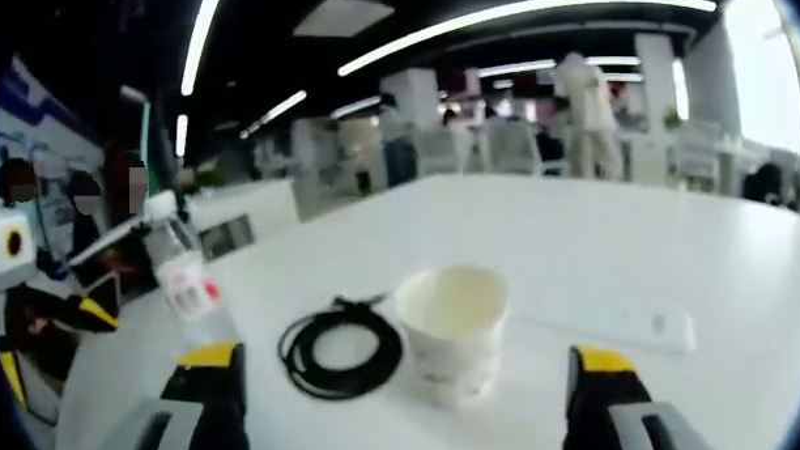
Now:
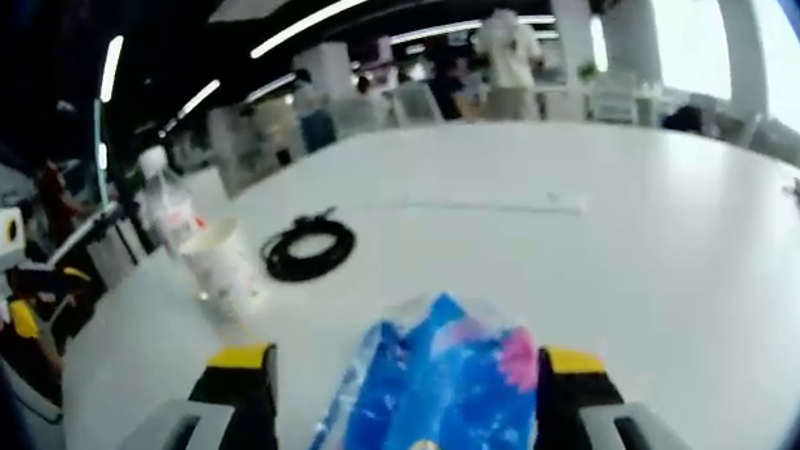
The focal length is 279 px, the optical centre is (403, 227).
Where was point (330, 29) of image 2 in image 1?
[418, 55]
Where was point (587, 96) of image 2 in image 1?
[670, 147]
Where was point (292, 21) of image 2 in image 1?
[380, 43]
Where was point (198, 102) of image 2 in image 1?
[283, 110]
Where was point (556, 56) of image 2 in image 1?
[639, 101]
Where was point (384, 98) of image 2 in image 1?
[470, 133]
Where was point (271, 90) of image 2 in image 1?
[356, 110]
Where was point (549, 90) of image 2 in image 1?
[633, 139]
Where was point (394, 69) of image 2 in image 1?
[481, 103]
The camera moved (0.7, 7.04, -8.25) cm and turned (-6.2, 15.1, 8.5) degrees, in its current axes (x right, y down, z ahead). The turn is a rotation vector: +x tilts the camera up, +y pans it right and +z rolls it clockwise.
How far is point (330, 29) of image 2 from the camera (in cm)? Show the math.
Same point in image 1: (418, 55)
Lens distortion: too large to triangulate
Depth ~ 412.5 cm
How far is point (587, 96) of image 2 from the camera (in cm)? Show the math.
Same point in image 1: (670, 147)
Lens distortion: too large to triangulate
Depth ~ 209.8 cm
